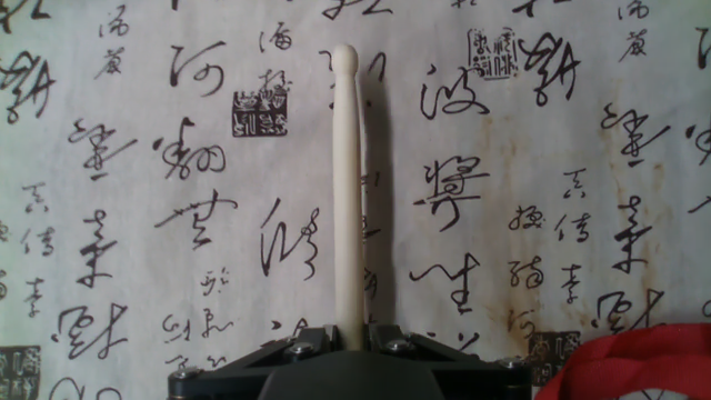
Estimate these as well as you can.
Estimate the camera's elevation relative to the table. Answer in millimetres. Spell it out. two hundred eighty-eight millimetres
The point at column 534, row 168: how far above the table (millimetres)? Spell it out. zero millimetres
